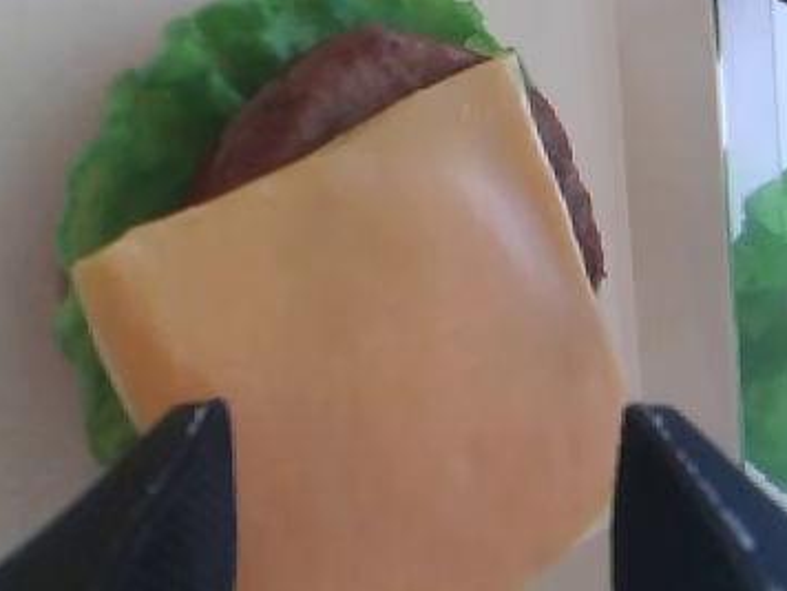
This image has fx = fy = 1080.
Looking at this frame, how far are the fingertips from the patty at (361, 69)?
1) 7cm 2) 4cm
1
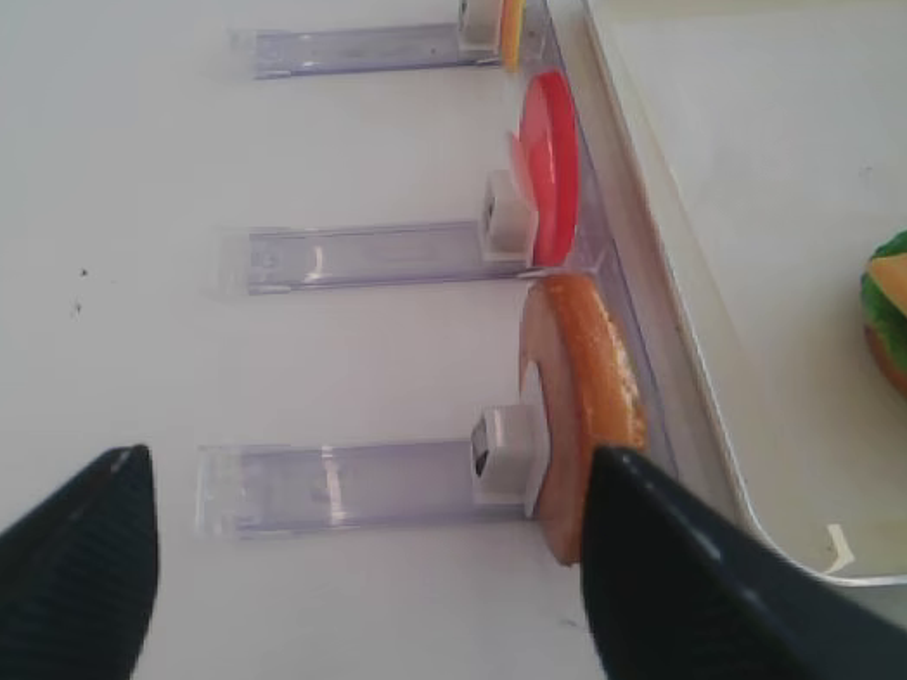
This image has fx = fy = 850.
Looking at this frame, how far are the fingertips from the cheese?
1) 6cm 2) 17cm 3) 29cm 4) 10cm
3
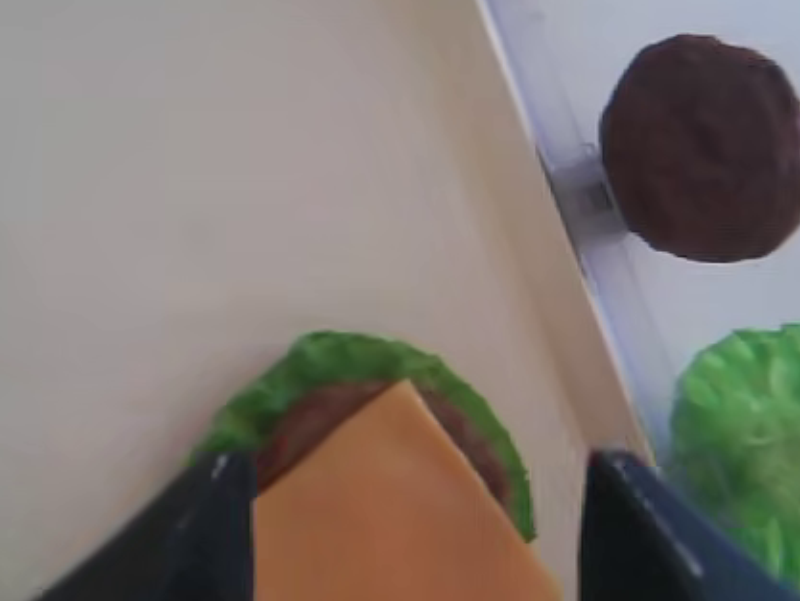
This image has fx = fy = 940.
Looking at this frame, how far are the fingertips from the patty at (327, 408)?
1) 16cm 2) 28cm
1
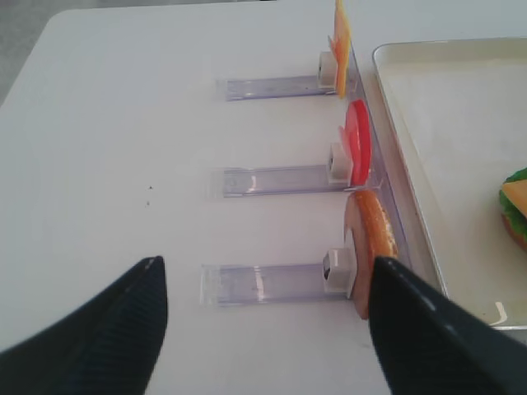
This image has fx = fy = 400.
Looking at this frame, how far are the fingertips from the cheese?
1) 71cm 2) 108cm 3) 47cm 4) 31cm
4
